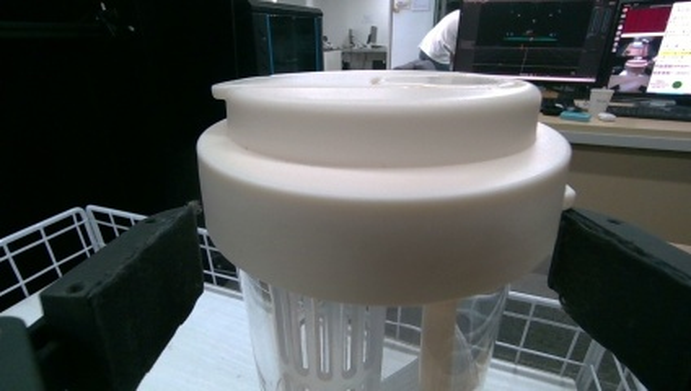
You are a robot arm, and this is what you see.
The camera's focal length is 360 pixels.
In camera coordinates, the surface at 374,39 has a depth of 470 cm.
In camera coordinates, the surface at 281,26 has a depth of 142 cm.
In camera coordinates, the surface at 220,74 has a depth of 122 cm.
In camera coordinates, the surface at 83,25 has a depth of 106 cm.
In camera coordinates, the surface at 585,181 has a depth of 132 cm.
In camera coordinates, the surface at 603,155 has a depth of 127 cm.
